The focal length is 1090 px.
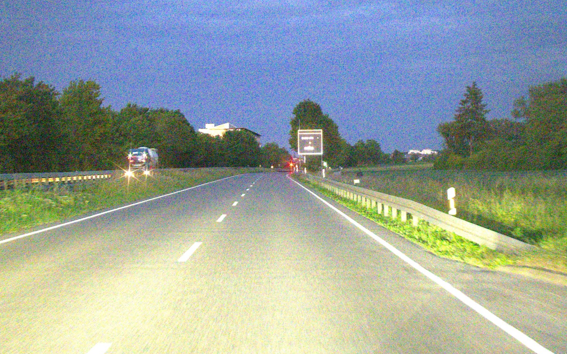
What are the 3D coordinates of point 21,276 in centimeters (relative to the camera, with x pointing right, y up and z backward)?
(-341, -128, -1423)

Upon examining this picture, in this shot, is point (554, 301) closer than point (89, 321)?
No

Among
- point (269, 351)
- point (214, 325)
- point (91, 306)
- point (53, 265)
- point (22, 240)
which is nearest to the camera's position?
point (269, 351)

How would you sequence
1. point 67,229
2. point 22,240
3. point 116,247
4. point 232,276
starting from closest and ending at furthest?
point 232,276, point 116,247, point 22,240, point 67,229

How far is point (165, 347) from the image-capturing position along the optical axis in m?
8.97

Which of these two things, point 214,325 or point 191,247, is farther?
point 191,247

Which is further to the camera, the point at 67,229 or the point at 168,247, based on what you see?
the point at 67,229

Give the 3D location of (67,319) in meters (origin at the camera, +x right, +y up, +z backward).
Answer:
(-2.07, -1.36, -10.45)

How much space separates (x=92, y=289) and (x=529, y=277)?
5764 millimetres

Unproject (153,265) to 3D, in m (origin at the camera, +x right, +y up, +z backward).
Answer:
(-1.90, -1.29, -15.95)

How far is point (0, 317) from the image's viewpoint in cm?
1050

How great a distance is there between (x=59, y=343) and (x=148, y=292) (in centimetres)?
354

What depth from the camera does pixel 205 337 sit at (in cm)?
951

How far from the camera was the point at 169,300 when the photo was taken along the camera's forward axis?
12.0m

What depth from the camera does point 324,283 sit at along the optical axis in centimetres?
1379

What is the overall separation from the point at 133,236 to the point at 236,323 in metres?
11.8

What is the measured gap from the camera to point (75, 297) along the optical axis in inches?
478

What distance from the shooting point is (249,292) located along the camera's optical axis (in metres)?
12.8

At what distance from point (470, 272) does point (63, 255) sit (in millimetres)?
6424

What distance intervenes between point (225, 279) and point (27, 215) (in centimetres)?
1205

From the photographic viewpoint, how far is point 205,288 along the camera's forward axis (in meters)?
13.1

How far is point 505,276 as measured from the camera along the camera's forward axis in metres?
14.7

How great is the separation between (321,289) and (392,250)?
20.9 feet
